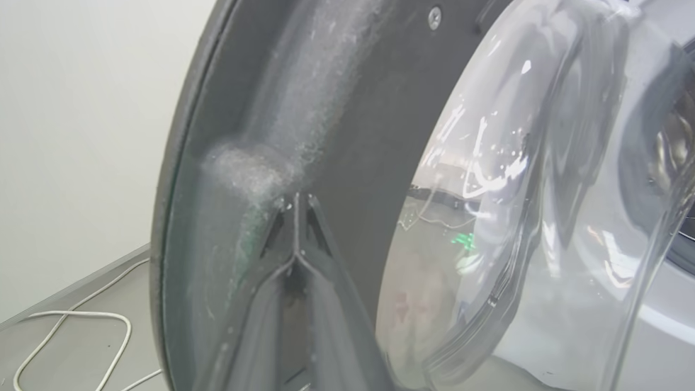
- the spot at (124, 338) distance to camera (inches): 27.3
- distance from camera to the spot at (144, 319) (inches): 28.9
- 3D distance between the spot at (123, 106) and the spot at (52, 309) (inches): 20.2
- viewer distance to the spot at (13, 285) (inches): 24.8
